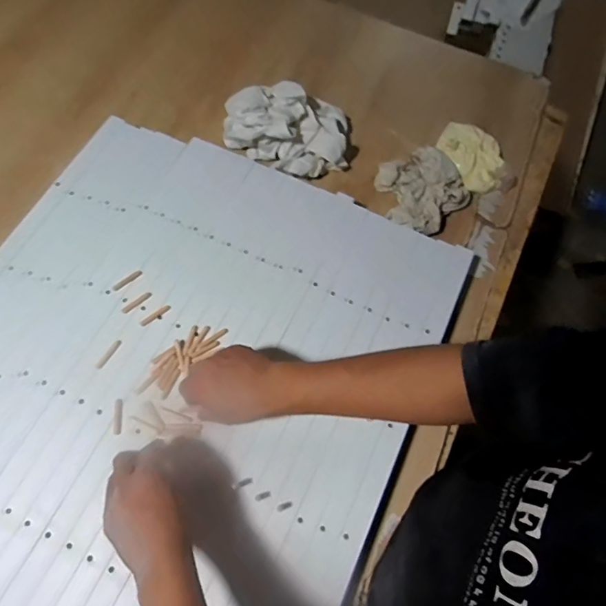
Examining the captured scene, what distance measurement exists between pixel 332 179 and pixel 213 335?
32.1 cm

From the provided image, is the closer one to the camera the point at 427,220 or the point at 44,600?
the point at 44,600

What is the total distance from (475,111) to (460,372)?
61.8 cm

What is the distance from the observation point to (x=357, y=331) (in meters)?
0.57

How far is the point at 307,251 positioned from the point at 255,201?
0.10 m

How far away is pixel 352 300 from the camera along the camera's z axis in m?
0.58

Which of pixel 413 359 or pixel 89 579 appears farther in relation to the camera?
pixel 89 579

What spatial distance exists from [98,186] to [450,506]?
1.910 feet

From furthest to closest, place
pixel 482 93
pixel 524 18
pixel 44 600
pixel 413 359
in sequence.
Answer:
pixel 524 18 → pixel 482 93 → pixel 44 600 → pixel 413 359

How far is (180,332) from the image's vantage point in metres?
0.56

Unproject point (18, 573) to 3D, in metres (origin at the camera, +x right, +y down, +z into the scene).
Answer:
(-0.288, 0.274, 0.458)

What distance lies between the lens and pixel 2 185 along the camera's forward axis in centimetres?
68.8

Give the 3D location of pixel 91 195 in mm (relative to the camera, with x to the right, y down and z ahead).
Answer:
(-291, -148, 623)

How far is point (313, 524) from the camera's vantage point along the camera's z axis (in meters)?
0.48

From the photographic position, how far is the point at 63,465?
501 mm

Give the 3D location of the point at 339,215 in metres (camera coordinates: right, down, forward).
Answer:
(0.050, -0.121, 0.627)

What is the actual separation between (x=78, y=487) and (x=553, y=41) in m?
2.17

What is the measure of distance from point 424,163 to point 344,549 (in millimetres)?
525

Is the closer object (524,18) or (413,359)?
(413,359)

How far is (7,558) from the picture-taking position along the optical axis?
46.2 cm

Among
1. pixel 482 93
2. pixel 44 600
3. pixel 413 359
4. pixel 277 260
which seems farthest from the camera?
pixel 482 93

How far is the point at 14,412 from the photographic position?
51.7 cm

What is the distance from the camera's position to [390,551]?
458 millimetres
